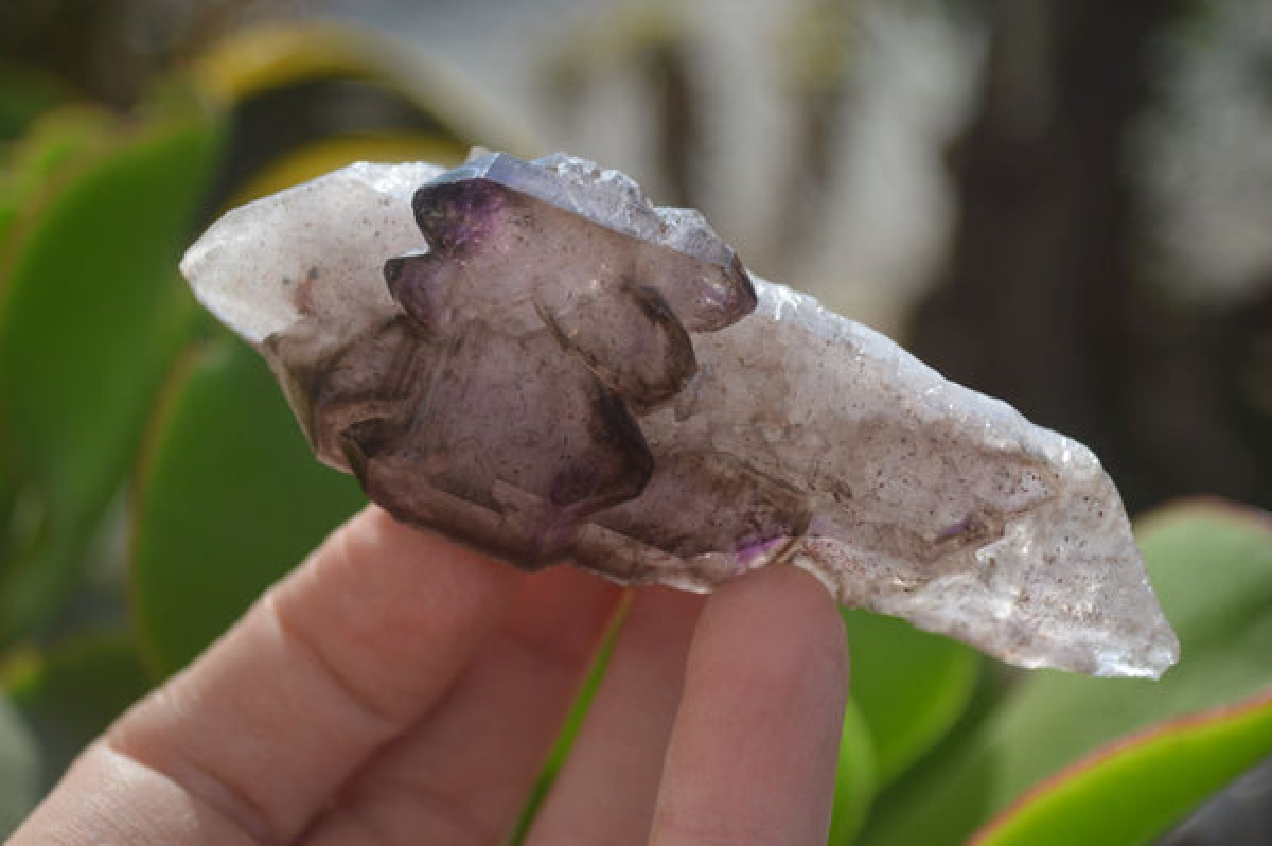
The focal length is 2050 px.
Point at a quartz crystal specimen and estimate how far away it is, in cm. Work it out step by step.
Location: (666, 408)
Edge pixels: (208, 238), (1175, 645)
Apparent size = sqrt((1175 - 208)^2 + (645 - 238)^2) = 1049 px
Physical size ≈ 10.4 cm
Depth = focal length * physical size / apparent size = 2050 * 10.4 / 1049 = 20.3 cm
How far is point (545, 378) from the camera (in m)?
0.202
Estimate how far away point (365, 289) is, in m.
0.206
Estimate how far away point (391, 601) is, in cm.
22.0
